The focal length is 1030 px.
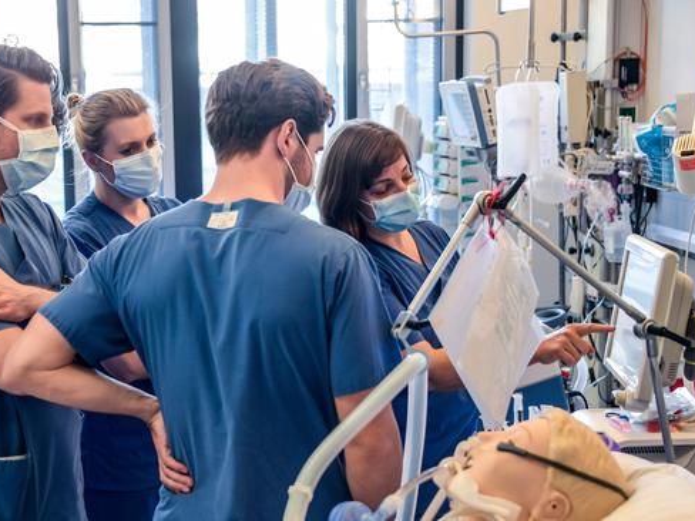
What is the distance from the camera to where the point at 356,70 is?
16.2 ft

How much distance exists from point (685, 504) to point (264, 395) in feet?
1.86

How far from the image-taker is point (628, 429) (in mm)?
2109

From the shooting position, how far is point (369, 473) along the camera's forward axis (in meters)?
1.48

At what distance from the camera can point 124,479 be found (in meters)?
2.18

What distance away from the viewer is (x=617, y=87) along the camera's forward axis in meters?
3.99

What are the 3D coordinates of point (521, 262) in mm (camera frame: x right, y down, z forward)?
(283, 3, 1694)

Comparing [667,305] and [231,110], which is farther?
[667,305]

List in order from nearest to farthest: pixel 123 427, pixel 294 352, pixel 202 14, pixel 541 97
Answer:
pixel 294 352, pixel 123 427, pixel 541 97, pixel 202 14

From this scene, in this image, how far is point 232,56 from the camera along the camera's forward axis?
15.8 ft

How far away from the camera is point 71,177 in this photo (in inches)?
175

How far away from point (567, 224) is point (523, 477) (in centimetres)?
307

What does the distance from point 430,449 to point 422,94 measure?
11.0ft

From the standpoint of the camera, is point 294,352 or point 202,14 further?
point 202,14

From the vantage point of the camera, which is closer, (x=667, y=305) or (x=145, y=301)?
(x=145, y=301)

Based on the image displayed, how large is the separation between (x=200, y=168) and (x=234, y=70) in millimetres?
3291

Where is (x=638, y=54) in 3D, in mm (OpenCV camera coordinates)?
(1124, -795, 4044)

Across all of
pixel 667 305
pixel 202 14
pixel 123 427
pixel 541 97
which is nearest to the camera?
pixel 667 305

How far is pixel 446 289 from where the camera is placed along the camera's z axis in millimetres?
1554

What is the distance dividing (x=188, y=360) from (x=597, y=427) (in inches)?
39.7

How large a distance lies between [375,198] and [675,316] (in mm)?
636

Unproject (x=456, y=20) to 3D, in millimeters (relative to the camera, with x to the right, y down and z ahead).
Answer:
(531, -1171, 5075)

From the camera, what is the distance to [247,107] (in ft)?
4.92
